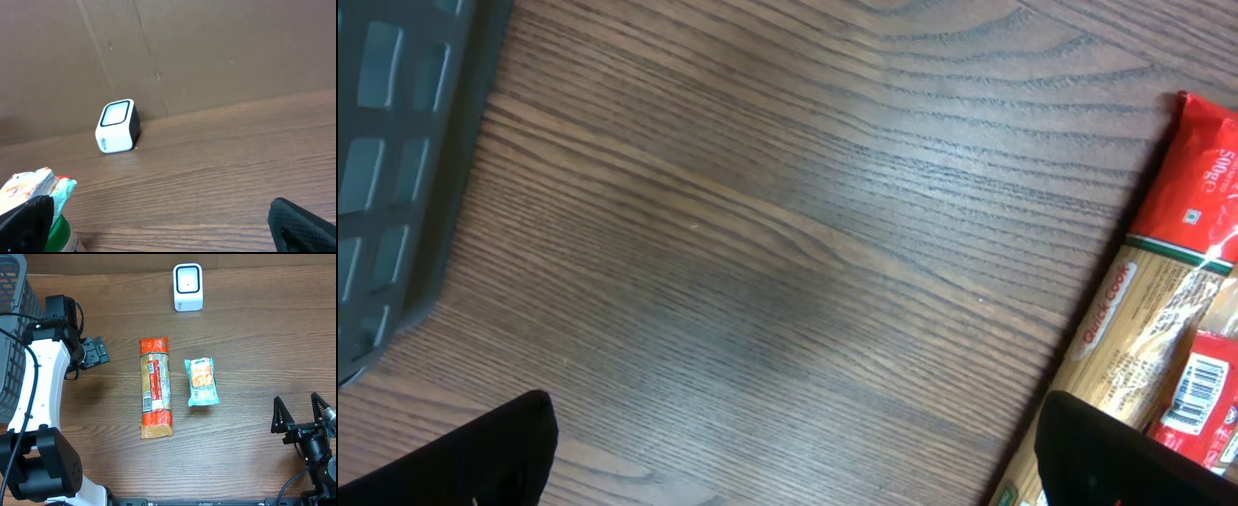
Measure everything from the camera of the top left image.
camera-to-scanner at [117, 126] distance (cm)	52.8
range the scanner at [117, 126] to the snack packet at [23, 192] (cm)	29.9
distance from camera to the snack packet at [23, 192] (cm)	24.0
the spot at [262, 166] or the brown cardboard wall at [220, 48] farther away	brown cardboard wall at [220, 48]
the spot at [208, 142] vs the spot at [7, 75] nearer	spot at [208, 142]
